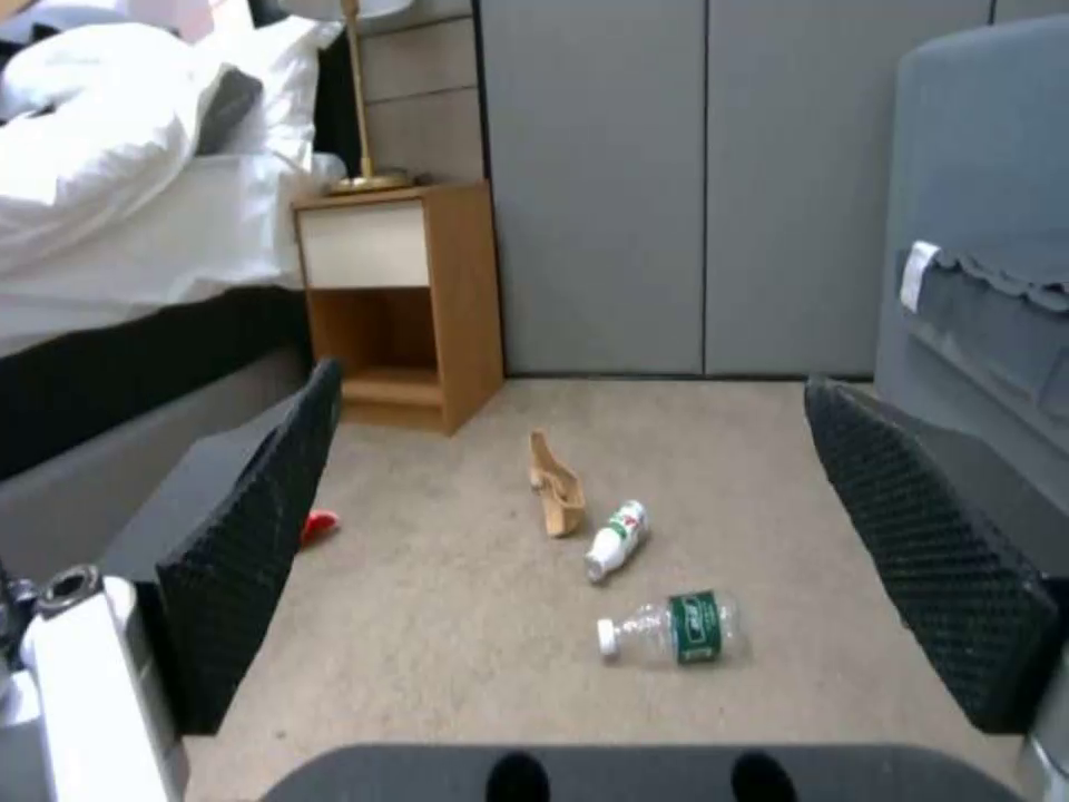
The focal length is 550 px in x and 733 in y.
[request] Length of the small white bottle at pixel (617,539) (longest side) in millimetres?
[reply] 131
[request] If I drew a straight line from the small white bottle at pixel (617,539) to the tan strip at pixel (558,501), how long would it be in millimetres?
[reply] 148
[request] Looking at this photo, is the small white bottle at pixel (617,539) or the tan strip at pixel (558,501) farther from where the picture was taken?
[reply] tan strip
